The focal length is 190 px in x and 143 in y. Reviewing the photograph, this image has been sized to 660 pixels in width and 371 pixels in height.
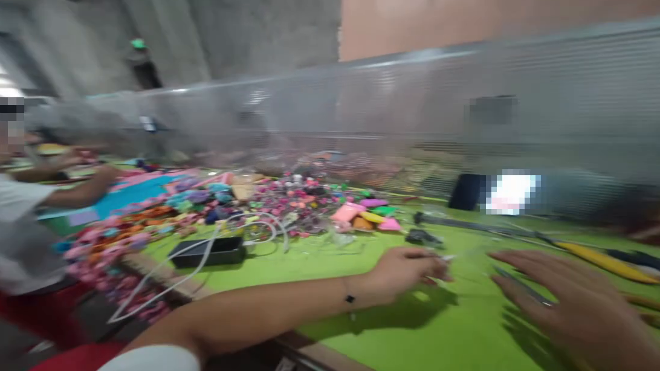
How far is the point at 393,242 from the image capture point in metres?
0.45

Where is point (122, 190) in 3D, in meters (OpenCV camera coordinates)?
(-0.924, 0.032, 0.785)

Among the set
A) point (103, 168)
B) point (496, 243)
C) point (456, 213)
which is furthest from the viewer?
point (103, 168)

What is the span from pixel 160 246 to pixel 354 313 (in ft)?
1.58

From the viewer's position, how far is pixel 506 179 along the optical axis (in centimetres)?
64.1

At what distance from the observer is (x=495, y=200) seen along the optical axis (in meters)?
0.65

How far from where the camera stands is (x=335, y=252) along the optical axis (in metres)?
0.41

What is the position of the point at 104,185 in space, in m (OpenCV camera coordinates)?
(-0.899, 0.001, 0.699)

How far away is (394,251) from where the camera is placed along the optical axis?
308 millimetres

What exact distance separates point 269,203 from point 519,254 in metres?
0.49

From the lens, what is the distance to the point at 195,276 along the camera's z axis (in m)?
0.33

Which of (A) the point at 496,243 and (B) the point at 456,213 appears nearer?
(A) the point at 496,243

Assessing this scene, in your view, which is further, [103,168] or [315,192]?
[103,168]

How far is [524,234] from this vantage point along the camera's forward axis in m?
0.50

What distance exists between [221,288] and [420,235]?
43.7cm

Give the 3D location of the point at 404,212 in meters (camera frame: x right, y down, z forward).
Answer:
(0.221, 0.109, 0.581)

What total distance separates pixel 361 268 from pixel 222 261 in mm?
282

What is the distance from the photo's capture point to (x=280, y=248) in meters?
0.41

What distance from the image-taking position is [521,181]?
0.61 m

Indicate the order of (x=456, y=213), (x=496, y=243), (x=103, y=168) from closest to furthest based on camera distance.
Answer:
(x=496, y=243) → (x=456, y=213) → (x=103, y=168)

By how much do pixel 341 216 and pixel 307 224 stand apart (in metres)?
0.10

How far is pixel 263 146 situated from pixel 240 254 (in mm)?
1300
